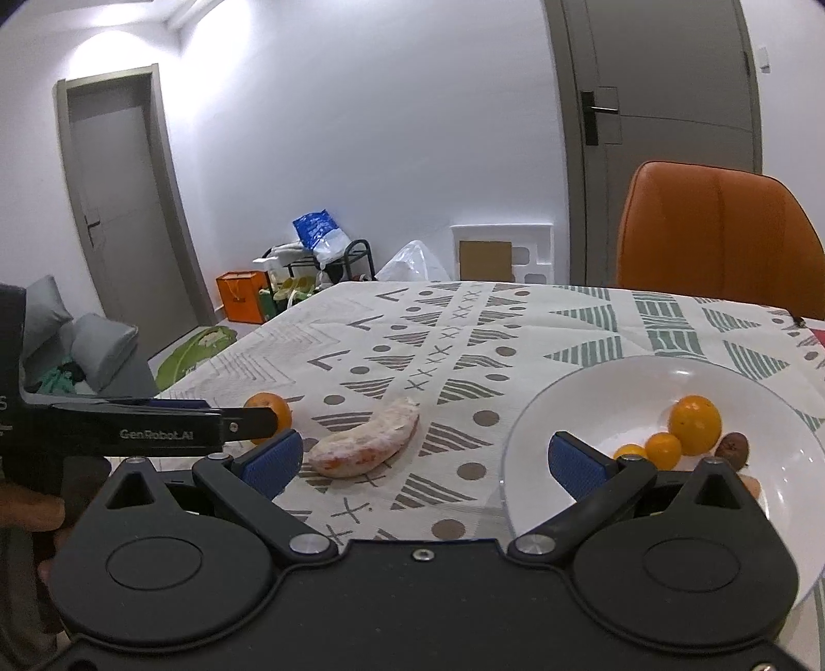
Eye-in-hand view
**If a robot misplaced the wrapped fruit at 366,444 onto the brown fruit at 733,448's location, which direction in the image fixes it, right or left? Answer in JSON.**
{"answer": "left"}

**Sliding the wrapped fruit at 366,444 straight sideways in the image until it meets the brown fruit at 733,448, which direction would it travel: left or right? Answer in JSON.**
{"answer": "right"}

